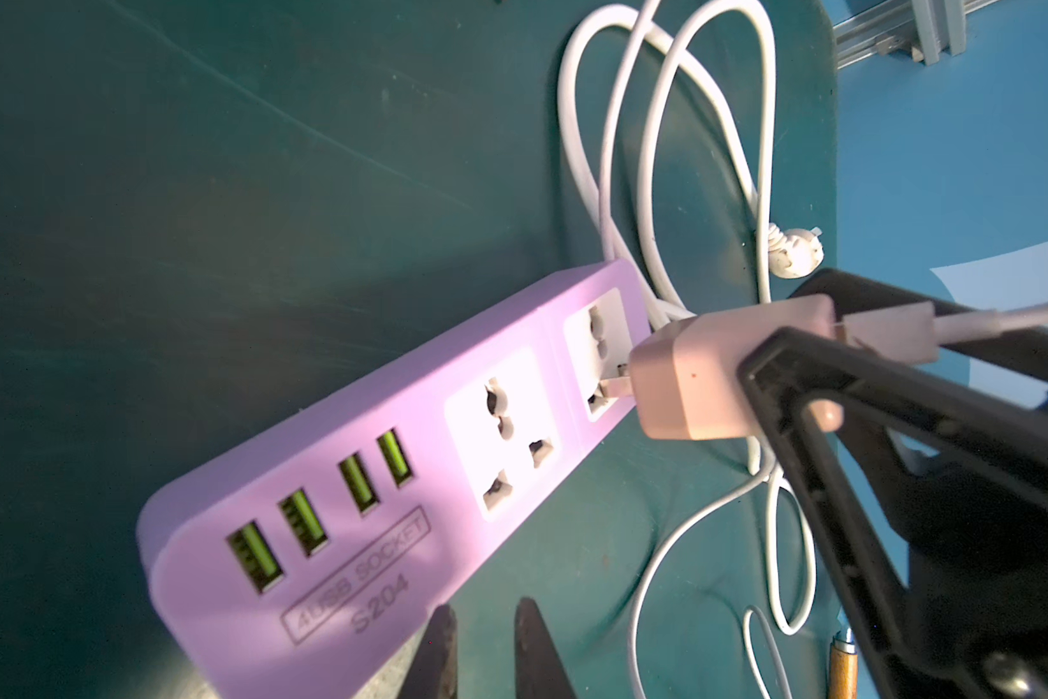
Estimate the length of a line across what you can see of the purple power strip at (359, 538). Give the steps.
Real size ≈ 12.2 cm
Endpoints: (176, 639), (613, 400)
Size in pixels = √((613 − 176)² + (639 − 400)²) = 498 px
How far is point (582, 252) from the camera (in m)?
0.183
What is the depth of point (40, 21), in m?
0.079
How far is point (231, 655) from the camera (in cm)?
7.3
